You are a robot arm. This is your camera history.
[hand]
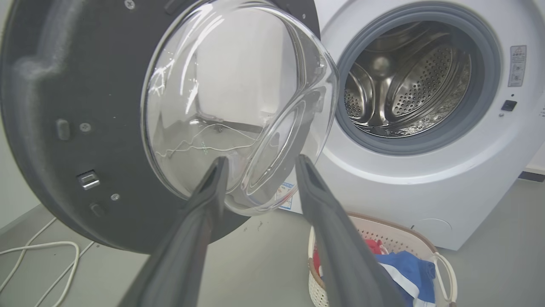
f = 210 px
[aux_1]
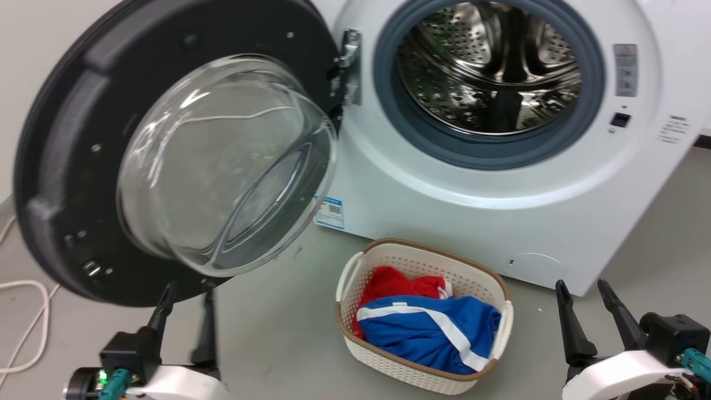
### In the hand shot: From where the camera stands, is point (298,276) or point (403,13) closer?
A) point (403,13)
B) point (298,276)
A) point (403,13)

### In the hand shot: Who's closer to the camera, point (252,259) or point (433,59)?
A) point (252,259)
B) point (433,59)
A) point (252,259)

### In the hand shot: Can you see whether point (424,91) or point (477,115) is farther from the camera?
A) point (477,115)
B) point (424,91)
B) point (424,91)

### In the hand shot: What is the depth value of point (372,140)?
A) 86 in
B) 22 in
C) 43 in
B) 22 in

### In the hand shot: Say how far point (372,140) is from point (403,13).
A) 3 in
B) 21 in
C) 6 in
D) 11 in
D) 11 in

